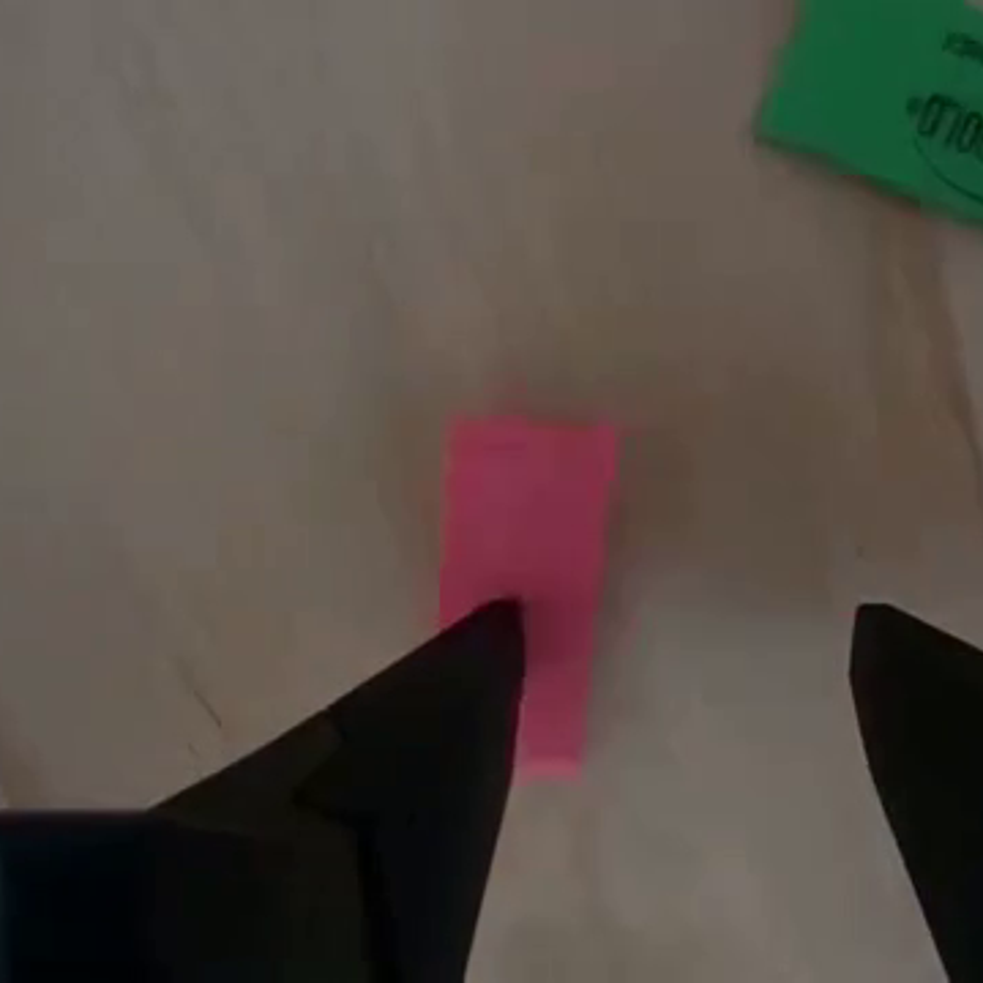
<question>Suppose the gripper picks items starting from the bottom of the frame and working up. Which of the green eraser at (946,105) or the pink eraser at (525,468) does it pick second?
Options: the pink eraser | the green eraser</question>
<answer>the green eraser</answer>
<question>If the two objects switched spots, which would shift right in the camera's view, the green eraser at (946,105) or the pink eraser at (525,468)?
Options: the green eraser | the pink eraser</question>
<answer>the pink eraser</answer>
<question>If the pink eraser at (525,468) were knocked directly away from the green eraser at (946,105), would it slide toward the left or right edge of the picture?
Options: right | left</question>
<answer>left</answer>
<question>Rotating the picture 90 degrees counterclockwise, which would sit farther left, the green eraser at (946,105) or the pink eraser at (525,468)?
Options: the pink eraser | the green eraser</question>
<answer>the green eraser</answer>
